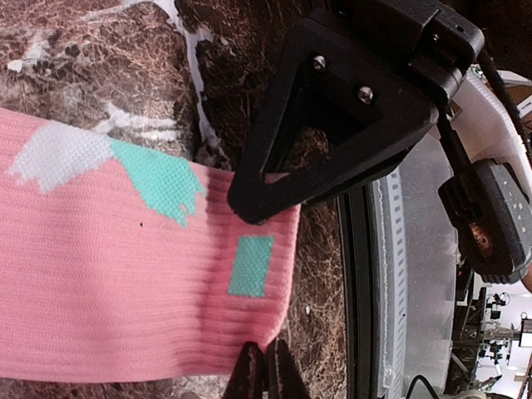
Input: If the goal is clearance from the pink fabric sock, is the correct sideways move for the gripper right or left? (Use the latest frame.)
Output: right
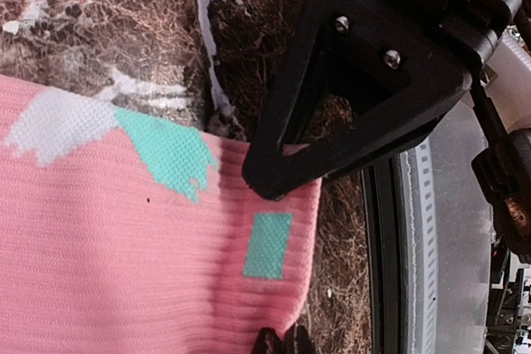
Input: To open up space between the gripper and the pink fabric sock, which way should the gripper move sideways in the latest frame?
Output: right
